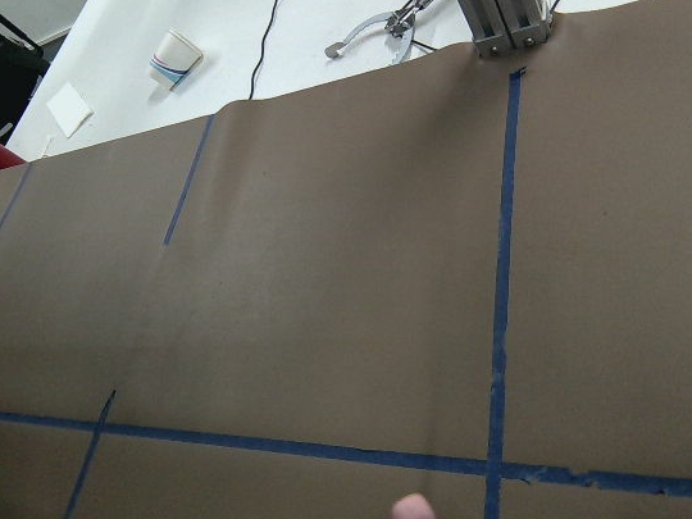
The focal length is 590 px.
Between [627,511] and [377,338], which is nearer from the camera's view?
[627,511]

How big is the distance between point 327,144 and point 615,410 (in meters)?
0.385

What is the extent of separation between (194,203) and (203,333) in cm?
18.2

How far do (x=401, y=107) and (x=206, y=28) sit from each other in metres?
0.688

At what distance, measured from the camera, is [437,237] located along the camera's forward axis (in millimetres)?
499

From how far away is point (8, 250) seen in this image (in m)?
0.874

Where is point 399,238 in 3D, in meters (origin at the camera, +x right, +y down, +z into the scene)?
(0.047, -0.018, 0.520)

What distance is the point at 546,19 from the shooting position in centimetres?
51.8

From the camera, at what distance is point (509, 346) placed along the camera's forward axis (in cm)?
42.4

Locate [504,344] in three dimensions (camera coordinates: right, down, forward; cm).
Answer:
(11.4, 6.1, 42.6)

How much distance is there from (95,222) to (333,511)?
0.534 meters

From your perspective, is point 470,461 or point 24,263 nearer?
point 470,461

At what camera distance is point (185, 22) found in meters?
1.194

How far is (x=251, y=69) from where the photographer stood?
0.980 meters

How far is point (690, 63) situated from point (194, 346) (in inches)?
19.65

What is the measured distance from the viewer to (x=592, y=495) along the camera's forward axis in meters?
0.356

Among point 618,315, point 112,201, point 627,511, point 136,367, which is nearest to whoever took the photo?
point 627,511

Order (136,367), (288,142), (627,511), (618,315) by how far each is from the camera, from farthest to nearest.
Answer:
(288,142)
(136,367)
(618,315)
(627,511)

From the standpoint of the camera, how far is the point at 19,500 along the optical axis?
608 mm

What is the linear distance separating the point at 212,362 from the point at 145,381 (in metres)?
0.084

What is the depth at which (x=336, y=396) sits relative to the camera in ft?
1.565

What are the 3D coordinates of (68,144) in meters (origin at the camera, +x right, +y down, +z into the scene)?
(-0.560, -0.233, 1.197)

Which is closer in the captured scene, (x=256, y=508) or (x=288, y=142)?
(x=256, y=508)
